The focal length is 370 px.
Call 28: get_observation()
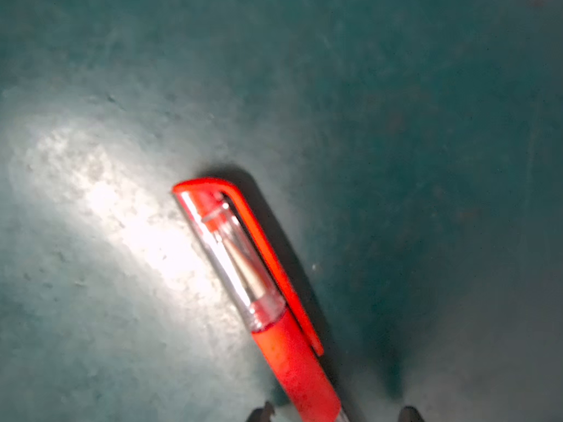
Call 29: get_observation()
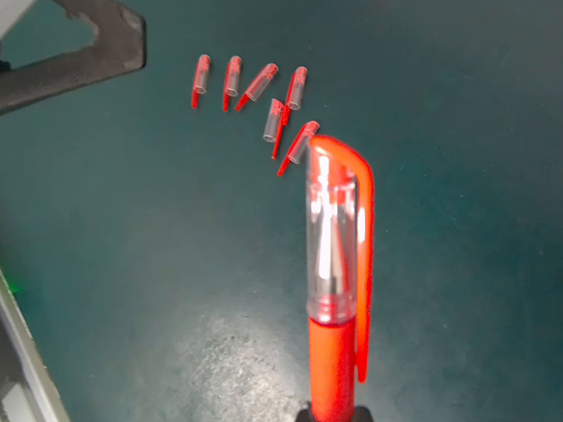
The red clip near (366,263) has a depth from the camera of 80 millimetres.
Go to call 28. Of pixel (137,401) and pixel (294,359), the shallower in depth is pixel (294,359).
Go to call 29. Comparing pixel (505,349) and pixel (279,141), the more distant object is pixel (279,141).
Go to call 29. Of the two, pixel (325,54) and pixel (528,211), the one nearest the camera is pixel (528,211).
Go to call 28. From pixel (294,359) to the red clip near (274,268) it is 22 millimetres.
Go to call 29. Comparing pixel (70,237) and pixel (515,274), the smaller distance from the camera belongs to pixel (515,274).
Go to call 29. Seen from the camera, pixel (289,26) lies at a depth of 365 millimetres.
